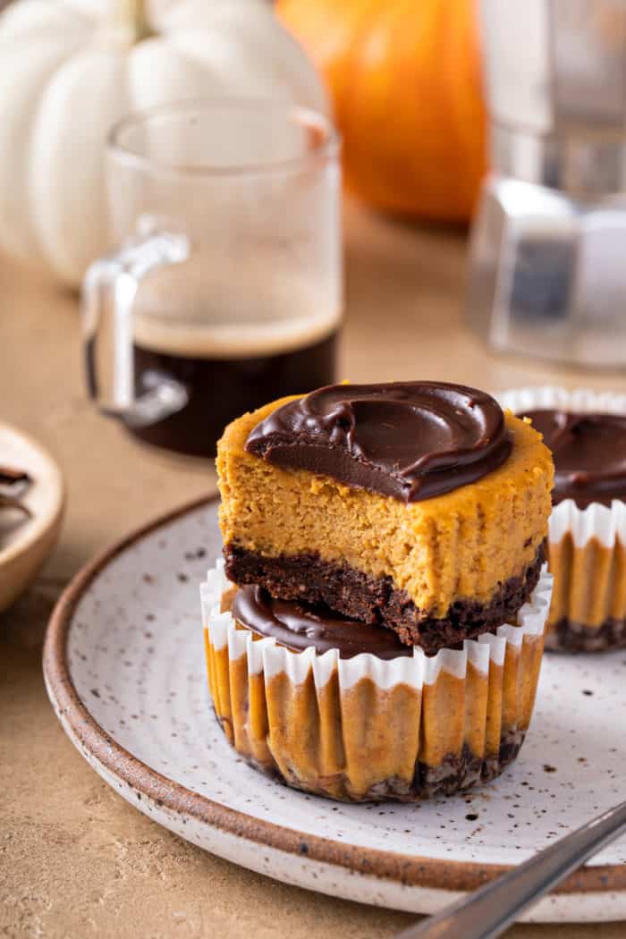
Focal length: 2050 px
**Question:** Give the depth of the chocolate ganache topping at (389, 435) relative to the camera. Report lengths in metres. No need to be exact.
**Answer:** 0.38 metres, roughly.

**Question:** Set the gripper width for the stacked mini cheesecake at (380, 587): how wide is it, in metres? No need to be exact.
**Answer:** Probably around 0.06 metres.

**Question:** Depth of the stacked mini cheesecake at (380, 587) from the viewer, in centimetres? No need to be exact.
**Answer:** 38 centimetres, roughly.

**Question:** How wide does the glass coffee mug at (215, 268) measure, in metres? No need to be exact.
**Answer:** I'd put it at 0.06 metres.

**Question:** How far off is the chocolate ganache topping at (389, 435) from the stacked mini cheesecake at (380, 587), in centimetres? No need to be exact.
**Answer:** About 3 centimetres, straight-line.

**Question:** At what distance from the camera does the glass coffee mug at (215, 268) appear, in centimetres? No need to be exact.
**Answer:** Estimated at 54 centimetres.

